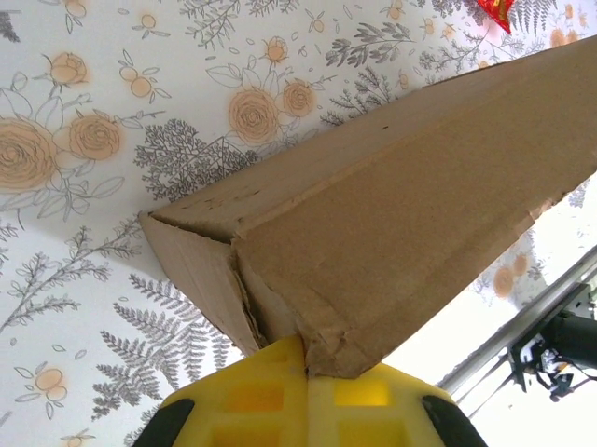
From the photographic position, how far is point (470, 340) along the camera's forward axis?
0.409m

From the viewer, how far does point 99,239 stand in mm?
220

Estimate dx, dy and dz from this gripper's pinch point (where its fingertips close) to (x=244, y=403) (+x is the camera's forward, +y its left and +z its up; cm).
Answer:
(-2.2, 1.3, -0.2)

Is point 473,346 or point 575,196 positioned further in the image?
point 575,196

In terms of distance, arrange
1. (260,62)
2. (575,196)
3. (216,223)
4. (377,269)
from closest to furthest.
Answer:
(377,269) → (216,223) → (260,62) → (575,196)

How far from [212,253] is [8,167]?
0.158 metres

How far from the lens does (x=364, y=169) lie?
11.1cm

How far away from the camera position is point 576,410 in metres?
0.551

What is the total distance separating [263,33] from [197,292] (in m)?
0.201

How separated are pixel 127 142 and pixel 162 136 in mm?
22

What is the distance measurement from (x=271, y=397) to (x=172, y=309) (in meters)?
0.191

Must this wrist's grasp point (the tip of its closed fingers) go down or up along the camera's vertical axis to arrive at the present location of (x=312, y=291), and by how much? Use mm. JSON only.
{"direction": "up", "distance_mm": 19}

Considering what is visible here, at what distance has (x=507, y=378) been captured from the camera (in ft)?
1.486

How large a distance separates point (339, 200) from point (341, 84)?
0.771 feet

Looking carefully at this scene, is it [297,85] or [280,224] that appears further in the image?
[297,85]

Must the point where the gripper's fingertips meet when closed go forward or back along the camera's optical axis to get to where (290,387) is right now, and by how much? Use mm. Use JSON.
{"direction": "back", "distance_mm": 26}

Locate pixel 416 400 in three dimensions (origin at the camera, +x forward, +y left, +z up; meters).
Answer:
(0.061, -0.019, -0.030)

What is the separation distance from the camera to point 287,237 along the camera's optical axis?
93 millimetres

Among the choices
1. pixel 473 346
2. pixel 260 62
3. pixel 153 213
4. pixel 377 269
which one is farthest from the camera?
pixel 473 346

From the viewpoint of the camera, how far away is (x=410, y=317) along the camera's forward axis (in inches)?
3.21

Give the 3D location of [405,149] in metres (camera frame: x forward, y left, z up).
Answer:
(0.119, -0.034, 0.025)

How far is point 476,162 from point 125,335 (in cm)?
22.2

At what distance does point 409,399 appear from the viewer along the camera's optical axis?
0.203 ft

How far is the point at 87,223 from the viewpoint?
0.216m

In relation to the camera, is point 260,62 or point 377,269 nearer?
point 377,269

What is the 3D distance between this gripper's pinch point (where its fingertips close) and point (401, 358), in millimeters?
294

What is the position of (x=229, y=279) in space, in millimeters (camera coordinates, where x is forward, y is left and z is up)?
(111, 22, -17)
